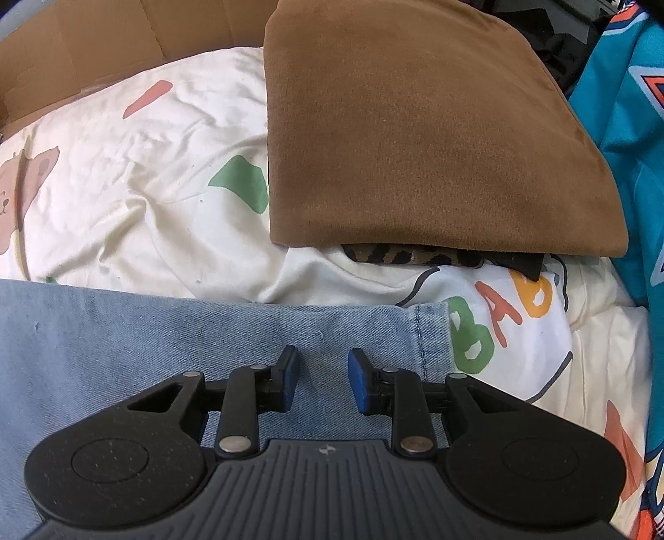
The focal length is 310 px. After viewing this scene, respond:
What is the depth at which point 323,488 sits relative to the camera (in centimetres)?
4.5

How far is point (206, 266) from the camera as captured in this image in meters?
0.171

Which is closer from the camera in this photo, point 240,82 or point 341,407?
point 341,407

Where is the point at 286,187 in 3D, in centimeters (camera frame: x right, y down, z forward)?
(-2.4, -5.2, 15.9)

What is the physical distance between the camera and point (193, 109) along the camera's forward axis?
0.252 meters

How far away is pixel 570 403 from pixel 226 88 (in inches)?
16.36

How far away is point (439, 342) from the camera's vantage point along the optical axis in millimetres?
148

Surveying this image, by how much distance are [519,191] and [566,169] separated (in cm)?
5.7

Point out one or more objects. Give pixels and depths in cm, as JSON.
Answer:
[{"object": "leg", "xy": [174, 332], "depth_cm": 15.1}, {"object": "folded brown garment", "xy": [419, 125], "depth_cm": 14.8}, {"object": "cartoon-print bedsheet", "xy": [137, 166], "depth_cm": 21.6}, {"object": "leopard-print fabric", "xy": [411, 256], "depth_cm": 17.7}]

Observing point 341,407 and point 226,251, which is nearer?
point 341,407

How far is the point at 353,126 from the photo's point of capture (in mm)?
150

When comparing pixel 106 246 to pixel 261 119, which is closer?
pixel 106 246

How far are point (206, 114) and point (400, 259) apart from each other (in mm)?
230

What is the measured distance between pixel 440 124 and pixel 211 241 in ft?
0.500

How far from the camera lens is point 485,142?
0.484 feet

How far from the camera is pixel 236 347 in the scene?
15.1 cm

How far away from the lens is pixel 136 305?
0.155 meters

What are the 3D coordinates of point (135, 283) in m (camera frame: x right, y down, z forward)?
(-0.127, 0.000, 0.169)
